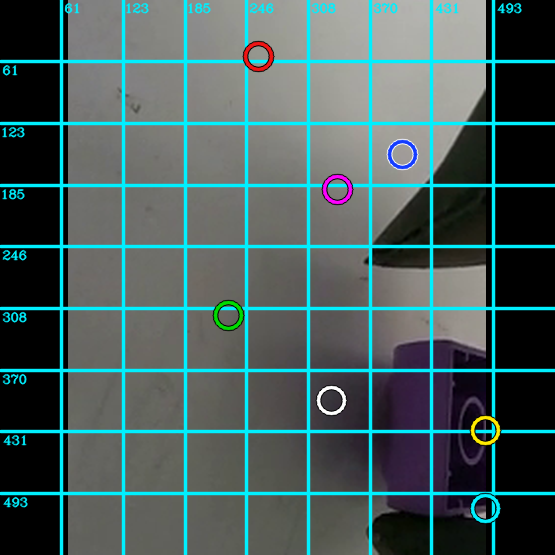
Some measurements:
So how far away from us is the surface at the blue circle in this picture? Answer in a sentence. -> The surface at the blue circle is at a depth of 0.179 m.
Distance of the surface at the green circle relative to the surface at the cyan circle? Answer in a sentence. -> From the surface at the cyan circle to the surface at the green circle it is 0.067 m.
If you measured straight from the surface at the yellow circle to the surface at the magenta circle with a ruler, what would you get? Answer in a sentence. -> The surface at the yellow circle and the surface at the magenta circle sit about 0.056 m from each other.
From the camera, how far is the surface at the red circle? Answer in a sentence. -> The estimated depth of the surface at the red circle from the camera is 0.139 m.
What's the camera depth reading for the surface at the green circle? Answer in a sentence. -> Seen from the camera, the surface at the green circle lies at a depth of 0.126 m.
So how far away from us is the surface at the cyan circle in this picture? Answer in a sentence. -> The z-distance from the camera to the surface at the cyan circle is 0.149 m.
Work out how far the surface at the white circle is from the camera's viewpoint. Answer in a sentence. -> The depth of the surface at the white circle is 0.148 m.
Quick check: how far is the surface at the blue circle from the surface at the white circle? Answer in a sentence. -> The segment joining the surface at the blue circle and the surface at the white circle has a length of 0.063 m.
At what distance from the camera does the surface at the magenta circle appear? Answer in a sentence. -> The distance between the lens and the surface at the magenta circle is 0.155 m.
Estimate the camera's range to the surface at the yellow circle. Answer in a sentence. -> The camera's distance to the surface at the yellow circle comes out to 0.151 m.
